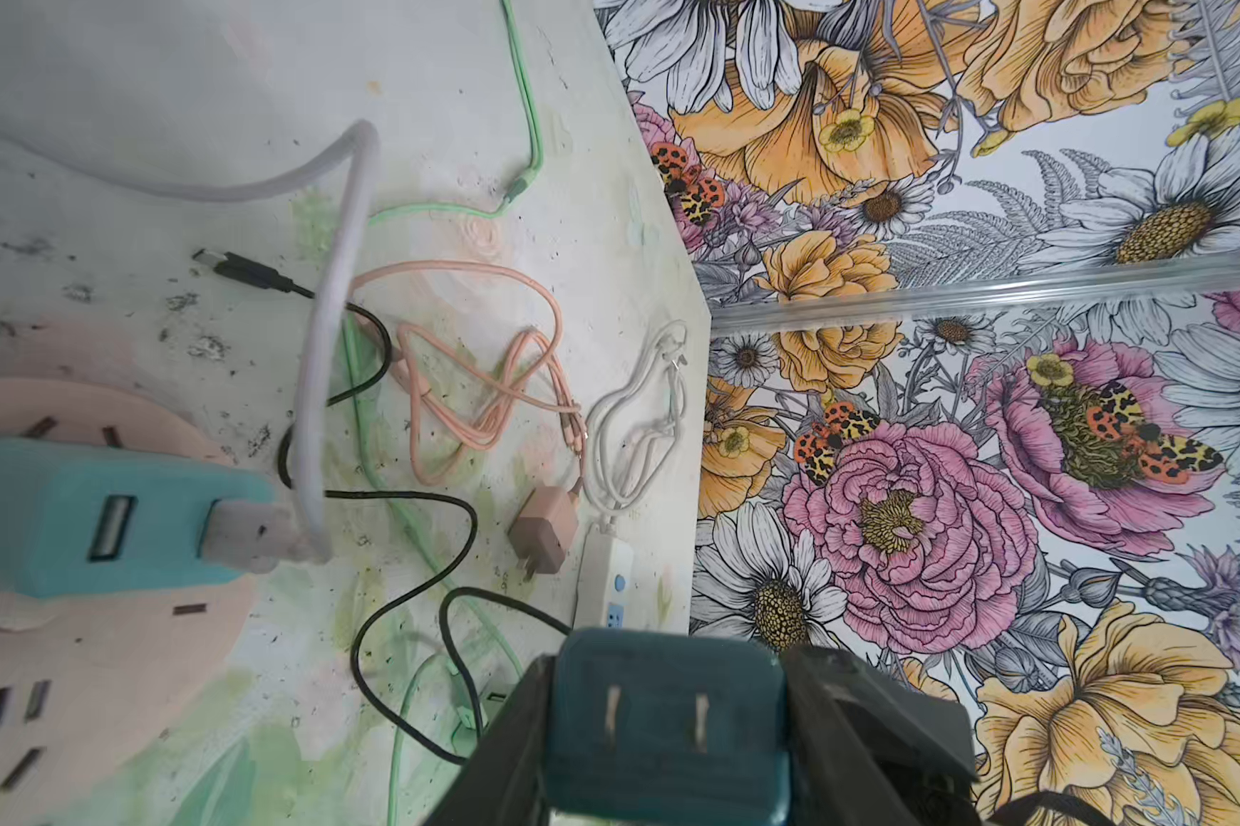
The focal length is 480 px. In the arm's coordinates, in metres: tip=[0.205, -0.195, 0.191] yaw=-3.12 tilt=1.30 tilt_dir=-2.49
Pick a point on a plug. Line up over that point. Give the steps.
Plug: at (668, 732)
Spot straight below the gripper: (172, 622)
Error right in the picture ~ -0.018 m (as if seen from straight overhead; perspective puts the point's pixel right of the landing spot)
Error up in the picture ~ 0.000 m
Picture right, in the arm's axes = (cos(yaw), sin(yaw)) = (cos(-3.12), sin(-3.12)) = (-1.000, -0.022)
Picture up, in the arm's axes = (-sin(yaw), cos(yaw)) = (0.022, -1.000)
Move = error right * picture right + error up * picture up = -0.018 * (-1.000, -0.022) + 0.000 * (0.022, -1.000) = (0.018, 0.000) m
Goal = tip + move = (0.205, -0.195) + (0.018, 0.000) = (0.223, -0.195) m
Distance to move = sqrt(0.018**2 + 0.000**2) = 0.018 m
Lined up already (within 0.02 m)? 0.018 < 0.02, so yes
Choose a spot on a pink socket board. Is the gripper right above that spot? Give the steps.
Pink socket board: at (110, 667)
Spot straight below the gripper: (172, 622)
Error right in the picture ~ -0.012 m
Error up in the picture ~ -0.009 m
Picture right, in the arm's axes = (cos(yaw), sin(yaw)) = (cos(-3.12), sin(-3.12)) = (-1.000, -0.022)
Picture up, in the arm's axes = (-sin(yaw), cos(yaw)) = (0.022, -1.000)
Move = error right * picture right + error up * picture up = -0.012 * (-1.000, -0.022) + (-0.009) * (0.022, -1.000) = (0.012, 0.009) m
Goal = tip + move = (0.205, -0.195) + (0.012, 0.009) = (0.217, -0.186) m
Distance to move = sqrt(0.012**2 + 0.009**2) = 0.015 m
Lined up (within 0.02 m)? 0.015 < 0.02, so yes
